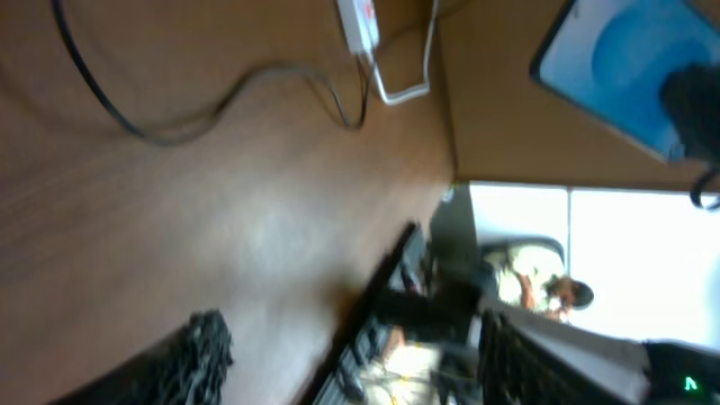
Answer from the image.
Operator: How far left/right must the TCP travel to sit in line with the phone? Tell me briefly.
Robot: Probably 15.3 centimetres right.
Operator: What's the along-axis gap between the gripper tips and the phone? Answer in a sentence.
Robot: That'd be 16.3 centimetres.
